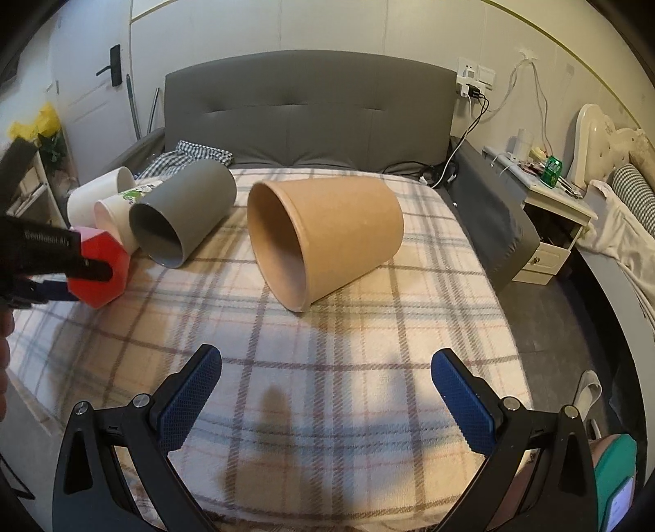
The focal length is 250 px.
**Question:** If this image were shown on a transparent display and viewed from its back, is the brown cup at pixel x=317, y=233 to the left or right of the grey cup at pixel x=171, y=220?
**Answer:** left

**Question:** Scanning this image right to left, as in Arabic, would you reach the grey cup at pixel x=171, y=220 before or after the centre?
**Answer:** after

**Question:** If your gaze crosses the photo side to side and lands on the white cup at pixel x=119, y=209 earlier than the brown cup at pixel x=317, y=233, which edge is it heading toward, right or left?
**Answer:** right

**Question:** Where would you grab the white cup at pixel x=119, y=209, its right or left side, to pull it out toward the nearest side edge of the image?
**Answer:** left

